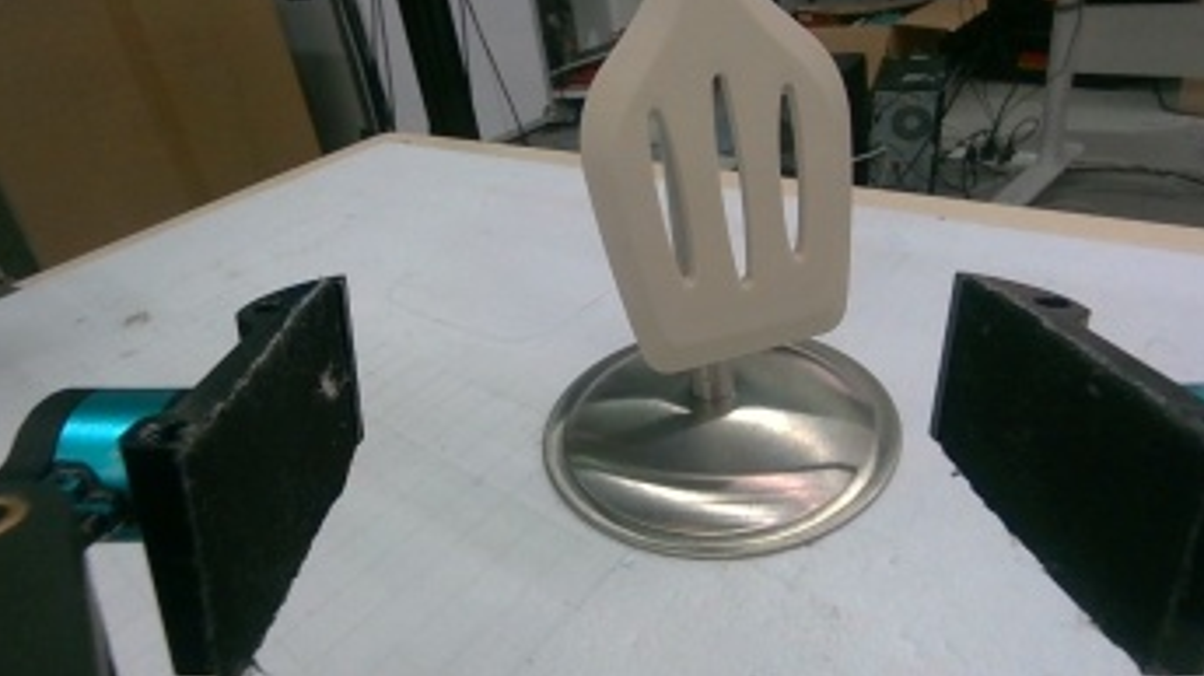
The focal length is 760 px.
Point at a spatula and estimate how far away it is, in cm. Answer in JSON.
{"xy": [712, 54], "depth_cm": 21.0}
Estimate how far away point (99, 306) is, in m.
0.57
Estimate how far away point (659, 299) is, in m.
0.23
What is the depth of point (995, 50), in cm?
252.9
